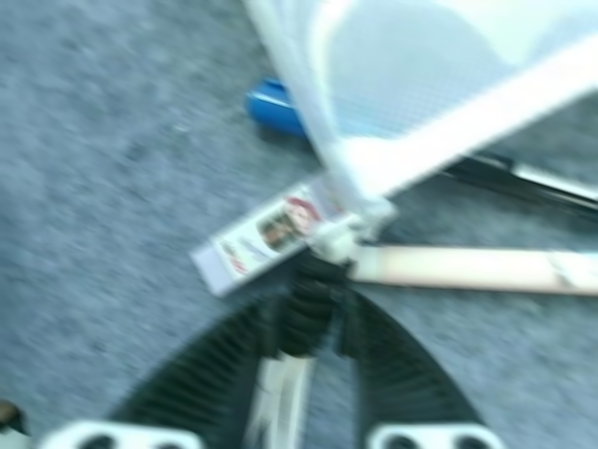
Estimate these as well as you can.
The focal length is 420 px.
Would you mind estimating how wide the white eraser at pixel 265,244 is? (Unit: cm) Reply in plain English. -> The width of the white eraser at pixel 265,244 is 1.6 cm.
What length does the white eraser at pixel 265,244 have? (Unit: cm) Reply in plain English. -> The span of the white eraser at pixel 265,244 along its longest direction is 4.7 cm.
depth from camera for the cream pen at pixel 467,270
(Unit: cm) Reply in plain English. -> The photo places the cream pen at pixel 467,270 at a depth of 12.4 cm.
